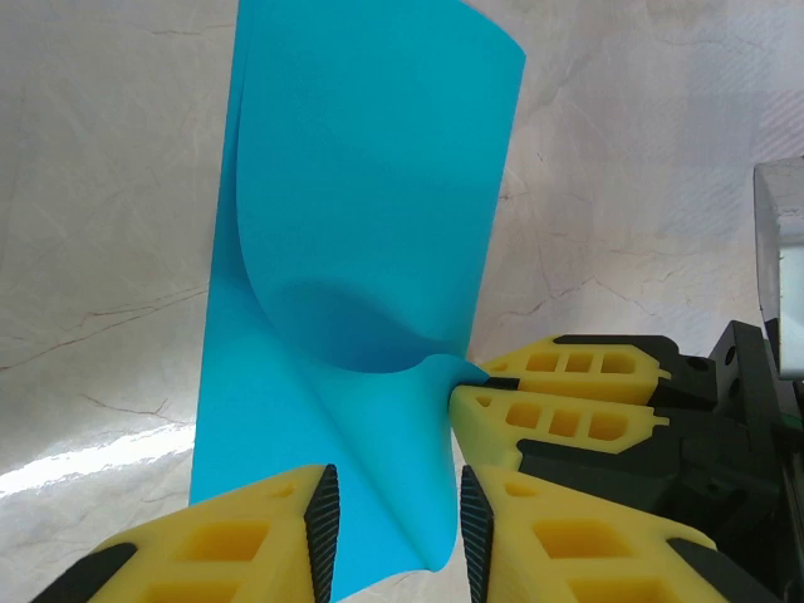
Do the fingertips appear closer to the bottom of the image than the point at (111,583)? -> No.
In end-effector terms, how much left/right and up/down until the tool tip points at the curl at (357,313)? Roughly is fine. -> 1 cm left; 1 cm up.
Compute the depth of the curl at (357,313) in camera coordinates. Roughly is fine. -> 14 cm.
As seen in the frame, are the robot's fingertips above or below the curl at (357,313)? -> Below.
